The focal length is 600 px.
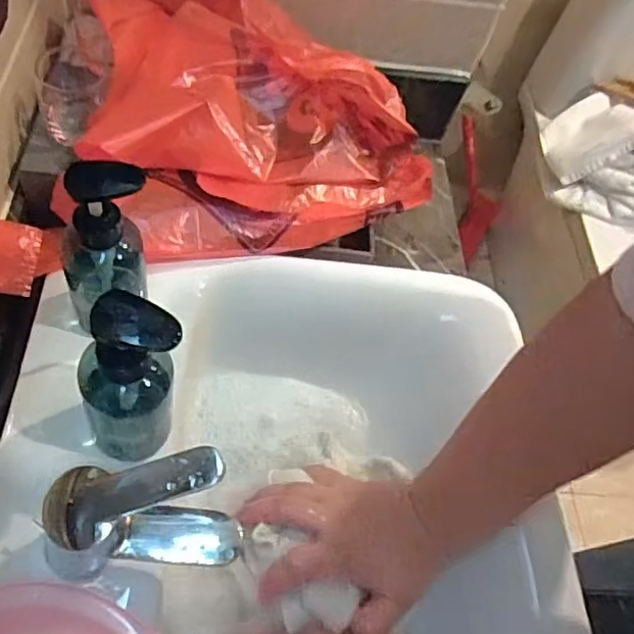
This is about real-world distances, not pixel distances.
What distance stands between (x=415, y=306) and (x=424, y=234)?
267 mm

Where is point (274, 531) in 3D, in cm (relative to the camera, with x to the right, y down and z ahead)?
(-3.8, 16.8, 48.8)

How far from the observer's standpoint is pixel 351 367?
597mm

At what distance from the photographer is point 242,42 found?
1.932ft

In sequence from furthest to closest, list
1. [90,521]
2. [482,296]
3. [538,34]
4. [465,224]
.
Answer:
1. [465,224]
2. [538,34]
3. [482,296]
4. [90,521]

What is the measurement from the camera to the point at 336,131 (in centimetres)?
59.2

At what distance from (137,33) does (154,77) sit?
52 mm

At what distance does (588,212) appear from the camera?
122.6 centimetres

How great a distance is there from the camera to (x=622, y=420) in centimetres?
44.1

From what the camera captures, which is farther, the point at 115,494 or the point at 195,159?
the point at 195,159

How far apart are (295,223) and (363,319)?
0.376ft

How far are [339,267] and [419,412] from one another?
15.5cm

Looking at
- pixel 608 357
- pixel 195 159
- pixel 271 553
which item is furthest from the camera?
pixel 195 159

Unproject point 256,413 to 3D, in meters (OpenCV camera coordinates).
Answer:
(-0.062, 0.091, 0.582)

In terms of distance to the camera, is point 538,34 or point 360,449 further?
point 538,34

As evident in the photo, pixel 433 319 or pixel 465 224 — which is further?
pixel 465 224

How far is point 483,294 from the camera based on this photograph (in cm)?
60.8

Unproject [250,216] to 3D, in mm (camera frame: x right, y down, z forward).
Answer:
(-65, -95, 555)

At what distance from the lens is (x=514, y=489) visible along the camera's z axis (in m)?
0.465

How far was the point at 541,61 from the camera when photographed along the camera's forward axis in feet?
4.771

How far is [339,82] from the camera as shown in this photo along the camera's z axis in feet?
1.873

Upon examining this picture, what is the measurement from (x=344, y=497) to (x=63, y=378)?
0.818ft

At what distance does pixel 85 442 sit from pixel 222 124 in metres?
0.309
